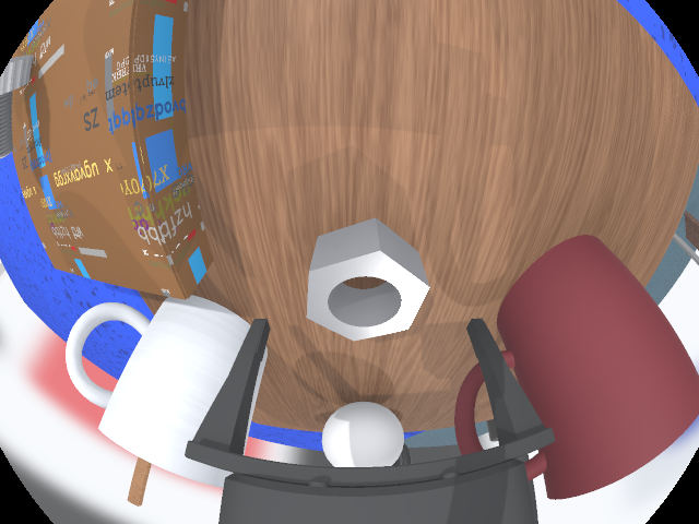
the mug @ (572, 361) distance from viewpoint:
0.058 m
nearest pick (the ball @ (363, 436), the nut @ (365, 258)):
the nut
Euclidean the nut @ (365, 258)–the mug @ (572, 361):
0.086 m
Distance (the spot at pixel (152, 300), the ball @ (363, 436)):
0.166 m
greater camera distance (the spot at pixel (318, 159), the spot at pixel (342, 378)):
the spot at pixel (342, 378)
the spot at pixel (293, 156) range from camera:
0.072 m
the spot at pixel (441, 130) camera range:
0.065 m
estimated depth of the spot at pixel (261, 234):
0.090 m
